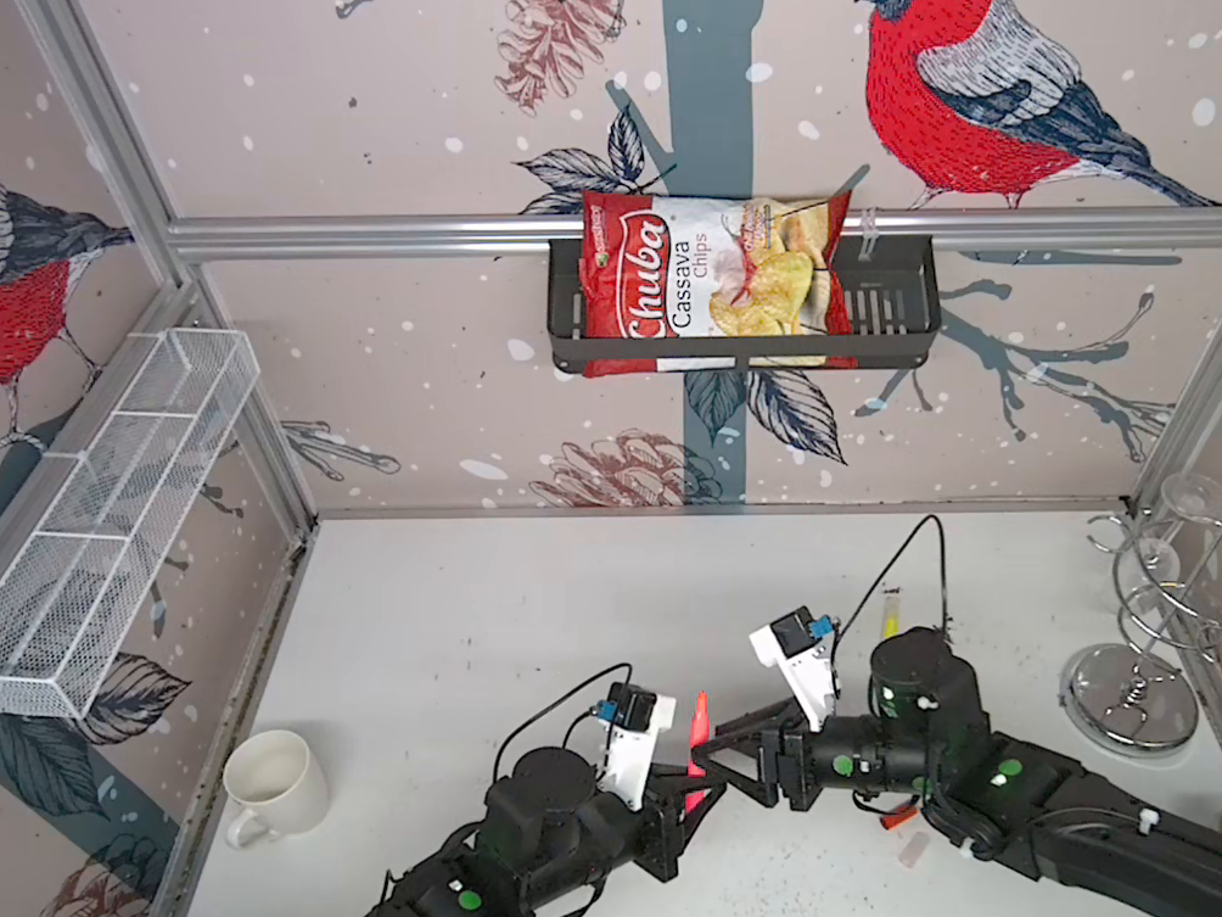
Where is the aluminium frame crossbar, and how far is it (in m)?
(186, 233), 0.937 m
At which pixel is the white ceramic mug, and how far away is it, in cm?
(278, 783), 88.6 cm
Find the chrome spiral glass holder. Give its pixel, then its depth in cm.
(1203, 585), 114.1 cm
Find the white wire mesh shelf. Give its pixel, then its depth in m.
(50, 627), 0.717 m
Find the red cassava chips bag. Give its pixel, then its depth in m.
(655, 264), 0.891 m
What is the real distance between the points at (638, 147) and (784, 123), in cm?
15.1
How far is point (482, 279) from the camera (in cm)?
101.9
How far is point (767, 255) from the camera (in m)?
0.88
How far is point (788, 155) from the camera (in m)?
0.93
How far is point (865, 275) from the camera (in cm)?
94.7
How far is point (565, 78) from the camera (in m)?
0.87
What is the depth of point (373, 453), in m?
1.20
